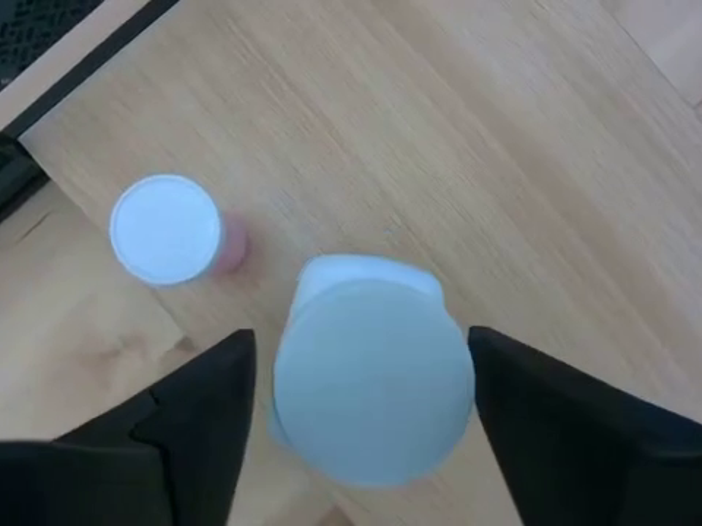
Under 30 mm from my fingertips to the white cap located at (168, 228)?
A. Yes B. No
B. No
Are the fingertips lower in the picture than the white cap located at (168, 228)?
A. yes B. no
A. yes
